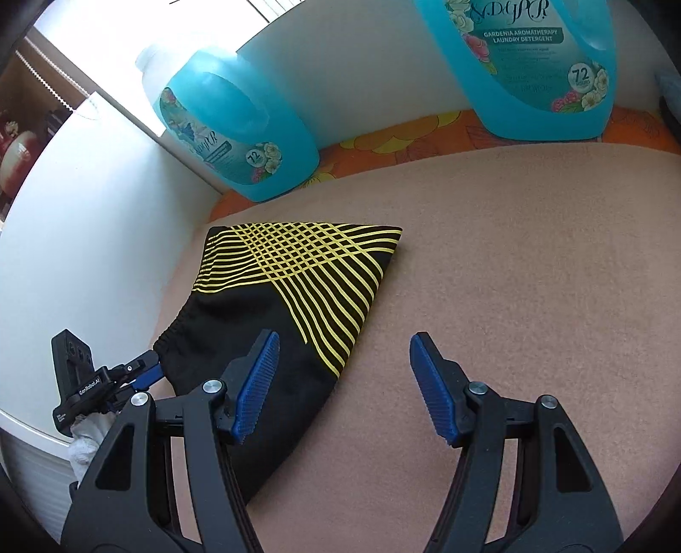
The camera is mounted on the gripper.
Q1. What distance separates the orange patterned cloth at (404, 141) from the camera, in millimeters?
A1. I'd say 249 millimeters.

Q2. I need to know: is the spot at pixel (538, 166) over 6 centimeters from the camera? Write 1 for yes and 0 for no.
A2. 1

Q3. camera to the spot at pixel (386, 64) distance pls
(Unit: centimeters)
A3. Close to 20.3 centimeters.

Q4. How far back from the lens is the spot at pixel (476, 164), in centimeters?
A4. About 17.9 centimeters from the camera.

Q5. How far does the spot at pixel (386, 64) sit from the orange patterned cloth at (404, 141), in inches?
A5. Approximately 3.4 inches.

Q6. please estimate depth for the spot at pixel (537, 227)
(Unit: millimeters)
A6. 130 millimeters from the camera.

